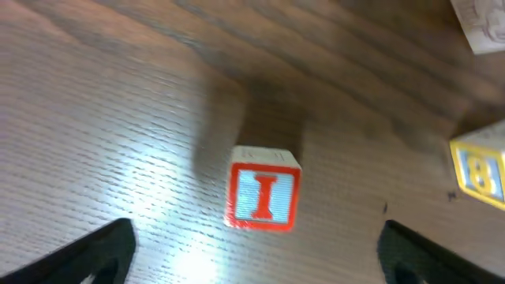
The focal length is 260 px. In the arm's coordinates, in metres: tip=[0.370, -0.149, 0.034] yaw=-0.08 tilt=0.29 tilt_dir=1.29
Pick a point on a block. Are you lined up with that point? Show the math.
Block: at (265, 169)
Going straight down, the gripper lands at: (250, 216)
Error right in the picture ~ 0.006 m
Error up in the picture ~ 0.022 m
Picture right, in the arm's axes = (cos(yaw), sin(yaw)) = (cos(-0.08), sin(-0.08)) = (0.997, -0.080)
Picture up, in the arm's axes = (-sin(yaw), cos(yaw)) = (0.080, 0.997)
Move = error right * picture right + error up * picture up = 0.006 * (0.997, -0.080) + 0.022 * (0.080, 0.997) = (0.008, 0.021) m
Goal = tip + move = (0.370, -0.149) + (0.008, 0.021) = (0.378, -0.128) m
Distance to move = sqrt(0.008**2 + 0.021**2) = 0.022 m
Lined up (within 0.02 m)? 0.022 >= 0.02, so no
